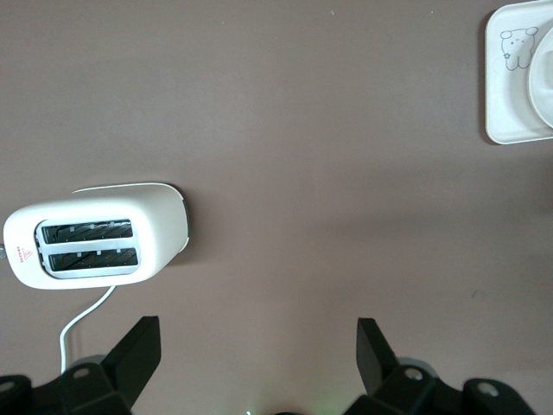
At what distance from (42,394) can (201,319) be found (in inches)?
23.16

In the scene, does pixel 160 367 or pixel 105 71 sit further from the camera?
pixel 160 367

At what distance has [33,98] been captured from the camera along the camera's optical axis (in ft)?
1.914

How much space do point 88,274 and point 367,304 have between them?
1.613ft

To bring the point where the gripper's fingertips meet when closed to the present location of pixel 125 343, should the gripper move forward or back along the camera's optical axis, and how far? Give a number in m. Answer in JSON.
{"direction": "back", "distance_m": 0.039}

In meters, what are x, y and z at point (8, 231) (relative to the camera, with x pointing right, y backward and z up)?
(-0.377, -0.462, -0.028)

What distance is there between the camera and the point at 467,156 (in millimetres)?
594

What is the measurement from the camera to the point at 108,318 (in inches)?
26.27

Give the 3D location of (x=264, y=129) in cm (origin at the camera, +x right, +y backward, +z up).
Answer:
(-2.5, -59.0, 14.4)

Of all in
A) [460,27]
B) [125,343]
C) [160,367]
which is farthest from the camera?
[160,367]

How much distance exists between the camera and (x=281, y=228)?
24.63 inches

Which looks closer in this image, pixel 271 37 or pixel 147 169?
pixel 271 37

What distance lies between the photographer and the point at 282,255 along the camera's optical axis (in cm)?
63.6

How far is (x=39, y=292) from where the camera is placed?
2.153 feet

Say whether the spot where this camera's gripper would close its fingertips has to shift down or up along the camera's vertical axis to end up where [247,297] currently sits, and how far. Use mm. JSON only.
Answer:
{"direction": "down", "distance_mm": 107}

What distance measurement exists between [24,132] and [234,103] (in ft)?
1.256

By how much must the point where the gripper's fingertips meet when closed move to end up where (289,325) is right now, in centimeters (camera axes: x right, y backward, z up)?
(3.2, -50.1, -16.5)

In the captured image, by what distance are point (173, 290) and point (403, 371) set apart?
609 mm

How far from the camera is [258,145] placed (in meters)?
0.595

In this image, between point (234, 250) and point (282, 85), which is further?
point (234, 250)

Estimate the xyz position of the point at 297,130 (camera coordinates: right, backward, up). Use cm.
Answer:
(3.2, -58.9, 14.3)

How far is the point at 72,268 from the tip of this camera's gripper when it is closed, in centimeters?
45.6

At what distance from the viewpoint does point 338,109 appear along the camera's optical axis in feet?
1.907

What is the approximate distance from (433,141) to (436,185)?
0.080 metres

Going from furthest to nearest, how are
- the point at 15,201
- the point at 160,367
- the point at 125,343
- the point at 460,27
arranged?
the point at 160,367
the point at 15,201
the point at 460,27
the point at 125,343

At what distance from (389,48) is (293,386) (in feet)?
2.193

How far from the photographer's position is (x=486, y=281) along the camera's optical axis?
642 millimetres
